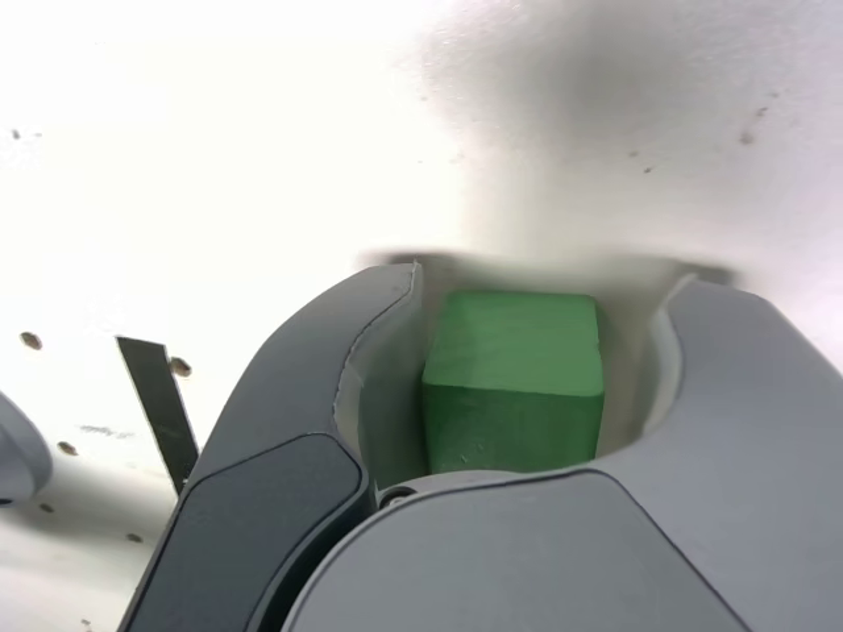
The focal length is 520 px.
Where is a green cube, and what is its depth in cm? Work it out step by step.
Position in the image: (514, 371)
Endpoints: (423, 382), (602, 382)
Size in the image = 602 − 423 = 179 px
Actual size ≈ 3.8 cm
Distance from the camera = focal length × actual size / size in the image = 520 × 3.8 / 179 = 11.0 cm
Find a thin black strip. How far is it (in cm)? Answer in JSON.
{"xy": [145, 356], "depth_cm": 18.9}
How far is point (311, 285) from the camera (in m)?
0.155
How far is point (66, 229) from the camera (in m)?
0.163
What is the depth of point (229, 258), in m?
0.156
